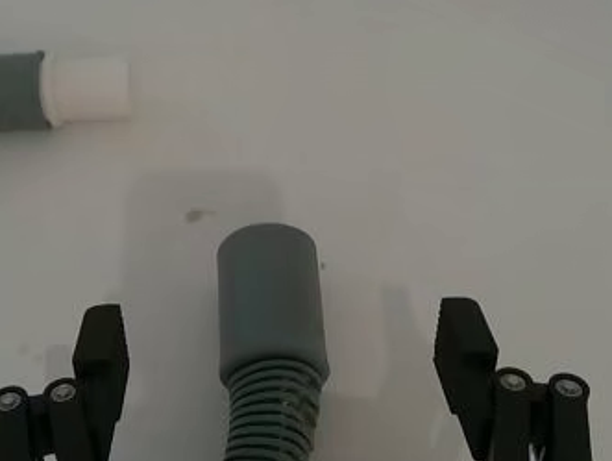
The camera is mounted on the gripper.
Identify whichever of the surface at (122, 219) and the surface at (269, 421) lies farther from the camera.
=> surface at (122, 219)
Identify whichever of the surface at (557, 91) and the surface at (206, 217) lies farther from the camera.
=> surface at (557, 91)
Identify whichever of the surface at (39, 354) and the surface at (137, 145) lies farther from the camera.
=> surface at (137, 145)
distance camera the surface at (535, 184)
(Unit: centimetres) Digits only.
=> 22.5
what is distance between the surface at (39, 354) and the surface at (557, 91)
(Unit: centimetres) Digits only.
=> 18.0
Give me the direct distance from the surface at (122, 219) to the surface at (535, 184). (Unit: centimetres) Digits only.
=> 12.4
